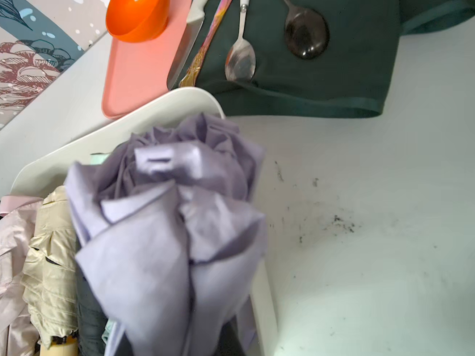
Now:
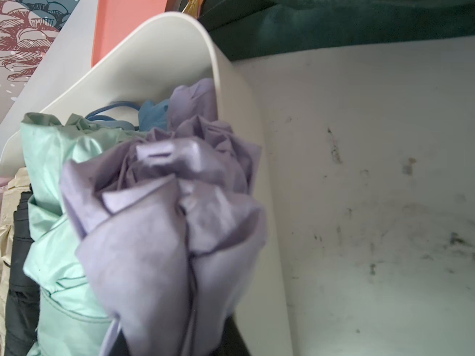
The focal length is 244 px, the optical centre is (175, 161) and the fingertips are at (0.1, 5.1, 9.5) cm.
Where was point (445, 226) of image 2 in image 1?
[332, 212]
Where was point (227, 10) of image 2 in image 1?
[216, 86]
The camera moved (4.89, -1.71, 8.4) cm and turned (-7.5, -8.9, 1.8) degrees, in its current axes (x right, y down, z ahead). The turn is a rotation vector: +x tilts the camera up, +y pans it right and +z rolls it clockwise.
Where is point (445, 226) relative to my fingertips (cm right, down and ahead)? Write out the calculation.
Same point in image 1: (332, 212)
Lens distortion: small
Corrected for the turn = (332, 212) rotated by (7.5, 8.9, -1.8) degrees = (390, 177)
Parallax in x = 390 - 445 = -55 px
Pixels from centre = 390 - 175 = 215 px
Depth = (focal length × move right - pixels from centre × move ahead) / parallax = (244 × 4.89 - 215 × 8.4) / (-55) = (1193.16 - 1806) / (-55) = -612.84 / (-55) = 11.1 cm
Right of the camera = (x - centre x) × depth / focal length = (445 - 175) × 11.1 / 244 = 12.3 cm
Down from the camera = (y - centre y) × depth / focal length = (226 - 161) × 11.1 / 244 = 3.0 cm
Offset = (right, down, depth) - fingertips = (12.3, 3.0, 11.1) - (0.1, 5.1, 9.5) = (12.2, -2.1, 1.6) cm
Would the fingertips close on that exact spot? no
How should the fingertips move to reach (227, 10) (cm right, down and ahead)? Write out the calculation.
Same point in image 1: (216, 86)
Lens distortion: small
Corrected for the turn = (216, 86) rotated by (7.5, 8.9, -1.8) degrees = (257, 43)
Parallax in y = 43 - 10 = 33 px
Pixels from centre = 43 - 161 = -118 px
Depth = (focal length × move down - pixels from centre × move ahead) / parallax = (244 × (-1.71) - (-118) × 8.4) / 33 = (-417.24 - (-991.2)) / 33 = 573.96 / 33 = 17.4 cm
Right of the camera ≈ 3.7 cm
Down from the camera ≈ -10.0 cm
Offset = (right, down, depth) - fingertips = (3.7, -10.0, 17.4) - (0.1, 5.1, 9.5) = (3.6, -15.1, 7.9) cm
Would the fingertips close on that exact spot? no
